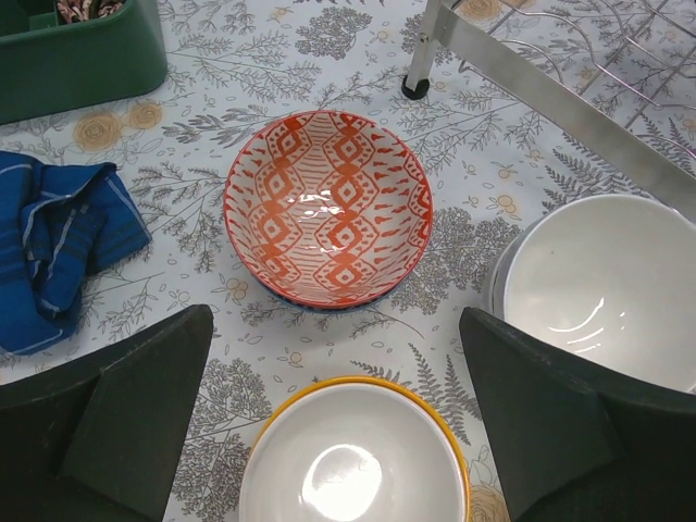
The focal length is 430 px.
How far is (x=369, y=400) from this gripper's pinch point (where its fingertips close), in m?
0.11

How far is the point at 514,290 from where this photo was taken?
280mm

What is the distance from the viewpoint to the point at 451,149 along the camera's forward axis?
349mm

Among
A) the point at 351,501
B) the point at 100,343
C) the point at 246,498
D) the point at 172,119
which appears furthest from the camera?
the point at 172,119

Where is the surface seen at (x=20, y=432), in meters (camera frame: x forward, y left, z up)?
(0.061, 0.046, -0.024)

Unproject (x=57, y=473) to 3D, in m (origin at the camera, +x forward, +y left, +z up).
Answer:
(0.069, 0.047, -0.034)

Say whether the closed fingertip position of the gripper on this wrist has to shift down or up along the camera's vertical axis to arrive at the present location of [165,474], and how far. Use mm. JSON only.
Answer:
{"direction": "down", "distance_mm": 38}

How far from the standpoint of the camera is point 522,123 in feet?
1.17

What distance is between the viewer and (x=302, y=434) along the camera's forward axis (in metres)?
0.24

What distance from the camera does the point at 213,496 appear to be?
0.906 ft

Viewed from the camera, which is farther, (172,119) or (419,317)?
(172,119)

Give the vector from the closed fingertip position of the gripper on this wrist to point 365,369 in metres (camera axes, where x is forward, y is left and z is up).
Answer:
(0.151, -0.020, -0.055)

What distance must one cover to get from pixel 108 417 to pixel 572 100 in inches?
12.32

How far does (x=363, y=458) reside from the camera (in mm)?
261

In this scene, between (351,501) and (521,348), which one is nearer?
(521,348)

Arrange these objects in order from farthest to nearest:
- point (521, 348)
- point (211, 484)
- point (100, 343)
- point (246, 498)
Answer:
point (100, 343), point (211, 484), point (246, 498), point (521, 348)

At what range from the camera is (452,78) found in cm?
37.0

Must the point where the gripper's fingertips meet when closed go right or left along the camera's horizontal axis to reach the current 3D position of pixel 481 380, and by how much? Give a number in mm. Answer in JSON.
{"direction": "right", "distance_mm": 44}

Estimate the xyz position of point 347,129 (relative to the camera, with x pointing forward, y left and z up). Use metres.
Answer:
(0.260, -0.005, 0.082)

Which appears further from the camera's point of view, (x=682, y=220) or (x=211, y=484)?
(x=211, y=484)

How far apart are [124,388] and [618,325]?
0.929ft

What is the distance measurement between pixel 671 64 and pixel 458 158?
0.22 meters

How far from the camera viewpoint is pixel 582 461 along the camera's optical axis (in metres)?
0.08

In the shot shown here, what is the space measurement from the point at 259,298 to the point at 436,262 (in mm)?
135

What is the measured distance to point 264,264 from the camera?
0.25 meters

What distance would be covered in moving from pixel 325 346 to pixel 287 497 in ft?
0.33

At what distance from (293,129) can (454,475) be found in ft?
0.70
